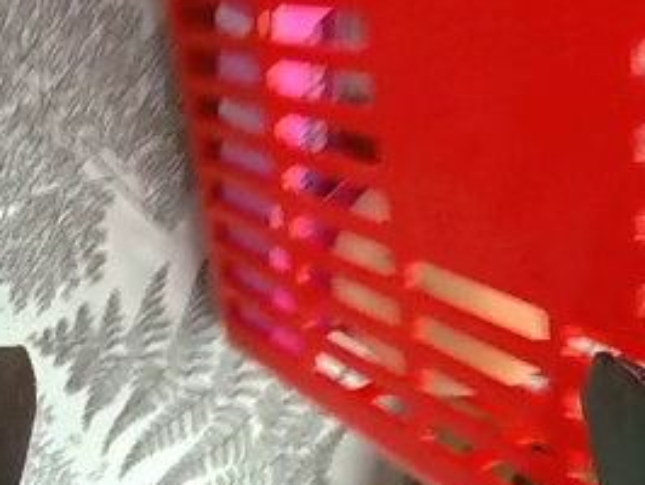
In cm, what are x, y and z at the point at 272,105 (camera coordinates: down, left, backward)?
(-3.8, 1.4, -26.8)

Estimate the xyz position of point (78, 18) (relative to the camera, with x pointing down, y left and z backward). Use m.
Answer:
(-0.069, 0.075, -0.293)

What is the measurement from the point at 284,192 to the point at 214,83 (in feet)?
0.141

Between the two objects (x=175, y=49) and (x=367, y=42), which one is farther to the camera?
(x=175, y=49)

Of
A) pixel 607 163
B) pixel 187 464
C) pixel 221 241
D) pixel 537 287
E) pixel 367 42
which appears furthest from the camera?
pixel 187 464

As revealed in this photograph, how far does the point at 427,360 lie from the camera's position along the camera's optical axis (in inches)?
9.91

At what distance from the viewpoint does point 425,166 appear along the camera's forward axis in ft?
0.733

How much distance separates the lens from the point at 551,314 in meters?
0.205

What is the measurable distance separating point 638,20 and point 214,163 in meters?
0.172

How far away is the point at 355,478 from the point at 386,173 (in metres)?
0.214

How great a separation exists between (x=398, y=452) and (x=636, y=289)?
0.378 feet

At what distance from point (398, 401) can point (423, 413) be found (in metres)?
0.011

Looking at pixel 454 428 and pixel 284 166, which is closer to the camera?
pixel 454 428

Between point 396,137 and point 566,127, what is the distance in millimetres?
54

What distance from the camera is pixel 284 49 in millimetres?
256

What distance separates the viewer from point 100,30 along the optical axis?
299 mm

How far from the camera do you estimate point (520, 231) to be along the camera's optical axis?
205mm

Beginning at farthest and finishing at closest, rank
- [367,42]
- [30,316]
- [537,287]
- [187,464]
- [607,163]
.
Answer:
[187,464] > [30,316] > [367,42] > [537,287] > [607,163]

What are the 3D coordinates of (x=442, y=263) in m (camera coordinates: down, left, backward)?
(0.005, -0.029, -0.231)

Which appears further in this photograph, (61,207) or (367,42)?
(61,207)

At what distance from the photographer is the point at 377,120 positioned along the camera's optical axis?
23.3 cm

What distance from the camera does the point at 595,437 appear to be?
145 mm

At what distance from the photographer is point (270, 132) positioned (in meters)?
0.274
